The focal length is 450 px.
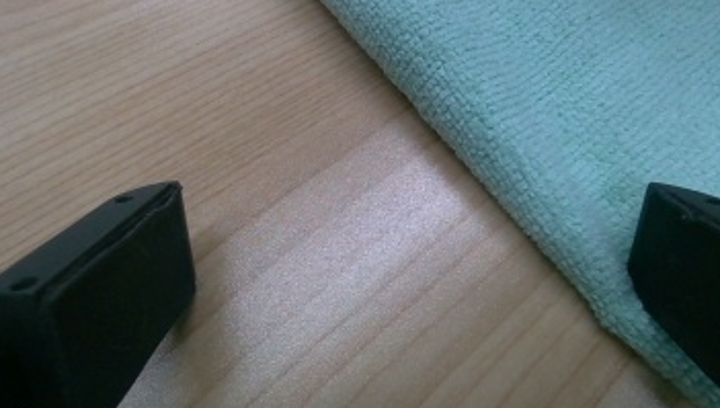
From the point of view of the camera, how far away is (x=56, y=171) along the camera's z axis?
0.359ft

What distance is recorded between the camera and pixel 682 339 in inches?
2.91

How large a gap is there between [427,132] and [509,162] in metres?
0.024

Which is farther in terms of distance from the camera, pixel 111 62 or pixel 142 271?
pixel 111 62

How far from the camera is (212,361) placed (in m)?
0.092

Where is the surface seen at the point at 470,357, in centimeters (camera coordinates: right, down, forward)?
(2.3, 3.2, 9.1)

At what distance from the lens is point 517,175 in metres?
0.091

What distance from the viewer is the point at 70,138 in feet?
0.370

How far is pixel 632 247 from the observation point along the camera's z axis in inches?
3.32

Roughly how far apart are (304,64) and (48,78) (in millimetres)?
67

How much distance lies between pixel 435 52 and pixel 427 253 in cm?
4.5

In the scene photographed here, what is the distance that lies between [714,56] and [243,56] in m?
0.127

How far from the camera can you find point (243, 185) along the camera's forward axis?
0.107 m

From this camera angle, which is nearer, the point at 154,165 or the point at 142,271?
the point at 142,271

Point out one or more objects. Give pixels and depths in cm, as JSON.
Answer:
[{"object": "cloth", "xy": [612, 83], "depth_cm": 10.7}]

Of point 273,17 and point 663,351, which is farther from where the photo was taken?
point 273,17

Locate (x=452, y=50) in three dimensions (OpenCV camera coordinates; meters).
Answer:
(0.021, -0.034, 0.099)

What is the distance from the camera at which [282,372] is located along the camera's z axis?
3.56 inches
